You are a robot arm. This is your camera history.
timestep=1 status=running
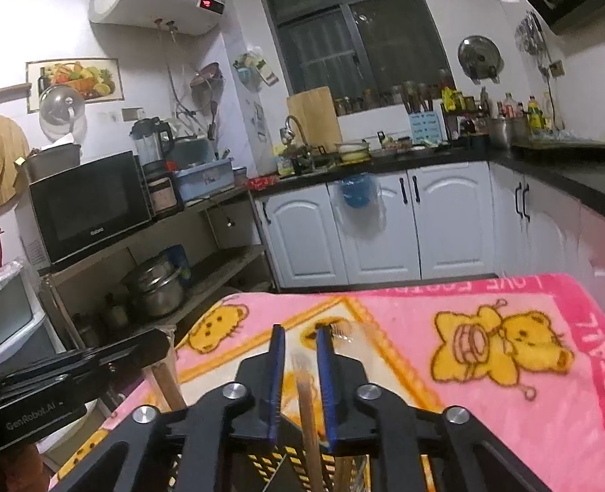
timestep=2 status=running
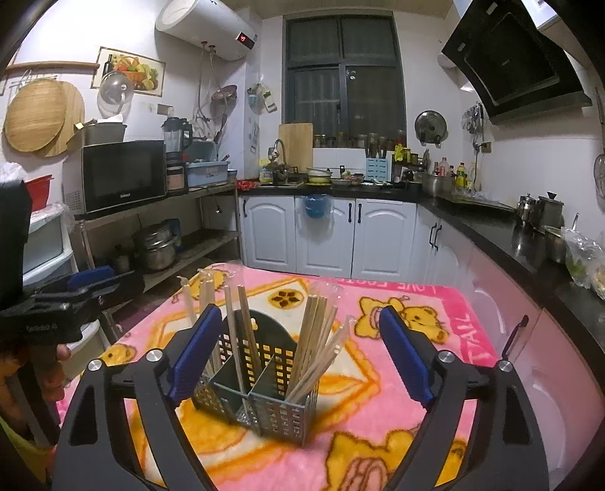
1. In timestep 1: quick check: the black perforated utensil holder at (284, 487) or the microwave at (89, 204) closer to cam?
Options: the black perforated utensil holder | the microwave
the black perforated utensil holder
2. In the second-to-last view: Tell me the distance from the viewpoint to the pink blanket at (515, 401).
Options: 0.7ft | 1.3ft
0.7ft
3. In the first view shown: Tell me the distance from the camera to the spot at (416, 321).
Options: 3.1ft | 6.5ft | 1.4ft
1.4ft
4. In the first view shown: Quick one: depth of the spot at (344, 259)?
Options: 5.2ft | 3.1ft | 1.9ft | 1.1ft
5.2ft
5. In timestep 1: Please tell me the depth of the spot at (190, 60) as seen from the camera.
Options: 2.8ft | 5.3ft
5.3ft
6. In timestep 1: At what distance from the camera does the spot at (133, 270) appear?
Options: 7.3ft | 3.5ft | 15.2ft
3.5ft
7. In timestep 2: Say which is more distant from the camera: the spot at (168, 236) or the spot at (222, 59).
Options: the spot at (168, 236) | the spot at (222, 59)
the spot at (222, 59)
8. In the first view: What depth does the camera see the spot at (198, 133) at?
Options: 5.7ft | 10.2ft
5.7ft
